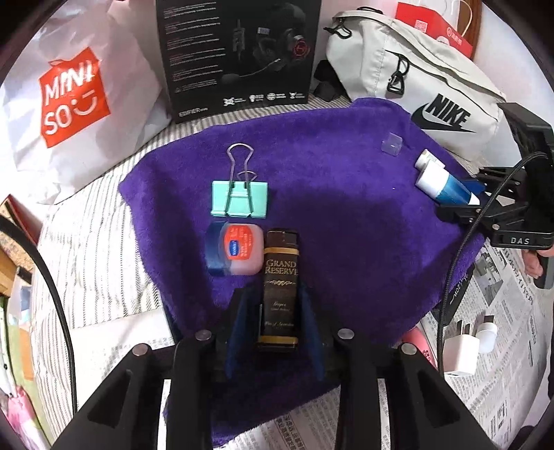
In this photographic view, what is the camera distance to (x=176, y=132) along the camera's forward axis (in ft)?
0.781

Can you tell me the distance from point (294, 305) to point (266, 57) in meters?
0.293

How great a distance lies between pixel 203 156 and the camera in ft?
0.564

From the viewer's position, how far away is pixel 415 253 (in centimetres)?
14.7

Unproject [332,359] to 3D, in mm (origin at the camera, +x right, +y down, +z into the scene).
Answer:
(21, 43, 66)

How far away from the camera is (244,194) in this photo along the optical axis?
0.152 meters

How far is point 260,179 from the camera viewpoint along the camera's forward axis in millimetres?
181

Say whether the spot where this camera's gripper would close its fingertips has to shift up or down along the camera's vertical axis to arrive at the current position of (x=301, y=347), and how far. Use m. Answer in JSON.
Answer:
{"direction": "down", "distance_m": 0.029}

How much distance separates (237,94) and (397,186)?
0.238 meters

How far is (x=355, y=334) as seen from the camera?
0.073m

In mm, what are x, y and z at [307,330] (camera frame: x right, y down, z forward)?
(16, 41, 90)

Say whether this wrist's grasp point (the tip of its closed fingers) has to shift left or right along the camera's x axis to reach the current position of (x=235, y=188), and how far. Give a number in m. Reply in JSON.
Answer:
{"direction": "left", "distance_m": 0.028}

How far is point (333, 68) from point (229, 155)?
275 millimetres

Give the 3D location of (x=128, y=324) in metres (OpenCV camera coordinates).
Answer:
(-0.102, 0.059, 0.115)

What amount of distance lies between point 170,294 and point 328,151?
19.9cm

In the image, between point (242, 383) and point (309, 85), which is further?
point (309, 85)

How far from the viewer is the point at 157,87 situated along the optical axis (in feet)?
0.621

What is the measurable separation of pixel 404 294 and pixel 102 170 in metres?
0.336

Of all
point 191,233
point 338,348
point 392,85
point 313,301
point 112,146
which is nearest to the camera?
point 338,348

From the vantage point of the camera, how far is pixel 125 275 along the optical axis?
13.7cm

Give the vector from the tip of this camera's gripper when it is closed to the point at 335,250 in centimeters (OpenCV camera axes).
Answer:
(4.4, -2.7, 1.6)

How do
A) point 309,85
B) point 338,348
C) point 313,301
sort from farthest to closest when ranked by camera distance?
point 309,85 → point 313,301 → point 338,348

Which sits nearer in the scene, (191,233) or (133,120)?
(191,233)

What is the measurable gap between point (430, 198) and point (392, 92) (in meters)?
0.171

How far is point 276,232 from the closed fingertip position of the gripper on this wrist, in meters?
0.042

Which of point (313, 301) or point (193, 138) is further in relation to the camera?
point (193, 138)

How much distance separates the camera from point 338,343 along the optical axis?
2.78 inches
